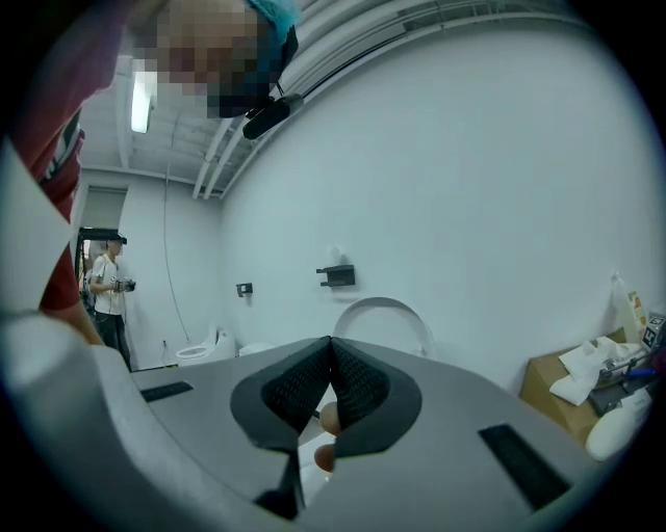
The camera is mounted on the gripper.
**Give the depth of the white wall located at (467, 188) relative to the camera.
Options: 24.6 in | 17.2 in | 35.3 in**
17.2 in

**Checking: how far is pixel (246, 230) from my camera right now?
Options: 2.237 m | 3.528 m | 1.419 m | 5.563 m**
1.419 m

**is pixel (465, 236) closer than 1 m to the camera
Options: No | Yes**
Yes

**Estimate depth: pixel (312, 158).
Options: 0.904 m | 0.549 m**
0.904 m

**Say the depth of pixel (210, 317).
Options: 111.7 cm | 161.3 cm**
161.3 cm

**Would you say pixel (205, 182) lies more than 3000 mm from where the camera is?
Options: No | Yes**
No

